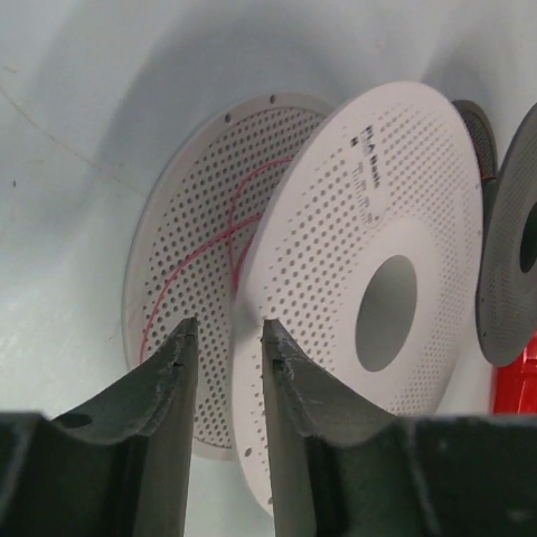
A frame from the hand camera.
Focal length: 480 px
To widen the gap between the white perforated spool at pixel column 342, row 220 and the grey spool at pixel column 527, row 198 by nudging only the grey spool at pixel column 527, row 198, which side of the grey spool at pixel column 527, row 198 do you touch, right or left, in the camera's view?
Left
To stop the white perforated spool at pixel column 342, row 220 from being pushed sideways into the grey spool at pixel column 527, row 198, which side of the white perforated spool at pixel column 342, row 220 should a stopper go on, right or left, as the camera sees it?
Right
